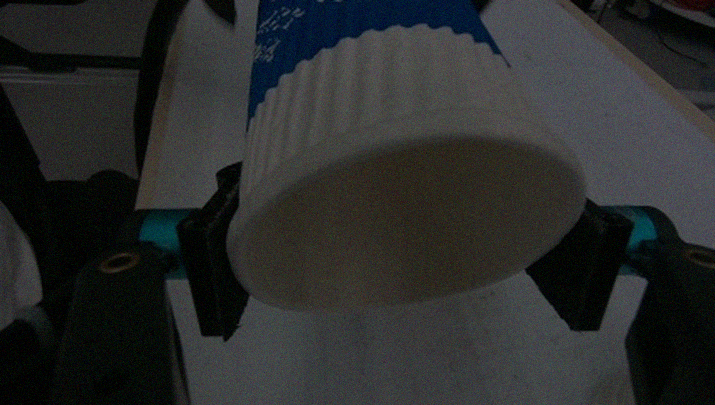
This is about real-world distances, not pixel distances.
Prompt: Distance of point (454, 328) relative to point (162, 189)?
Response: 20.7 cm

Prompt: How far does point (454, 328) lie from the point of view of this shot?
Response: 21.1 cm

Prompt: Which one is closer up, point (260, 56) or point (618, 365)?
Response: point (260, 56)

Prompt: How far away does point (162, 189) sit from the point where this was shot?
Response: 24.7 cm

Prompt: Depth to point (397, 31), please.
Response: 7.6 cm

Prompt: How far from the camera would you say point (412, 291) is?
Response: 11.8 cm

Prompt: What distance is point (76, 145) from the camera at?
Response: 115.1 cm

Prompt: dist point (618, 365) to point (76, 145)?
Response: 142.8 cm

